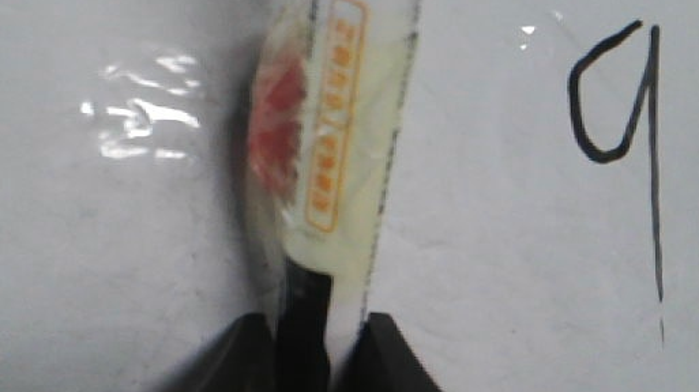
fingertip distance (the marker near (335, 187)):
4 centimeters.
